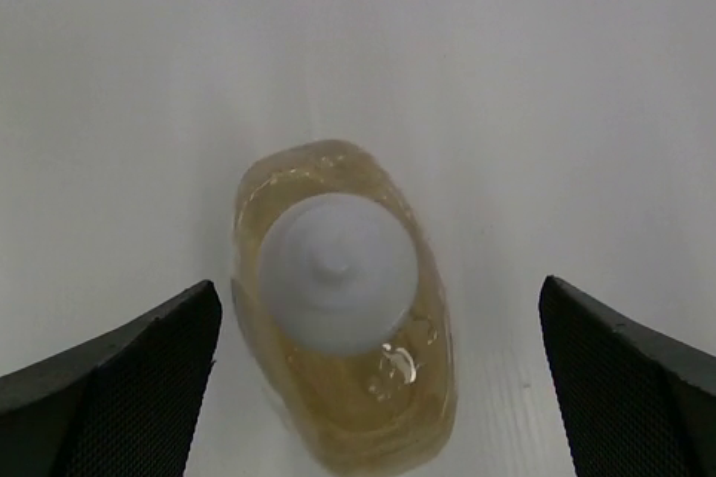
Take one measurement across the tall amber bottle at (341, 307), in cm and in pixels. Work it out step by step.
Real size ≈ 16.7 cm
Endpoints: (289, 151), (397, 473)
Size in pixels = √((397 − 289)² + (473 − 151)²) = 340 px
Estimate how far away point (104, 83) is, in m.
0.311
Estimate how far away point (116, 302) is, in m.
0.282
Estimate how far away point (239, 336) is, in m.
0.280
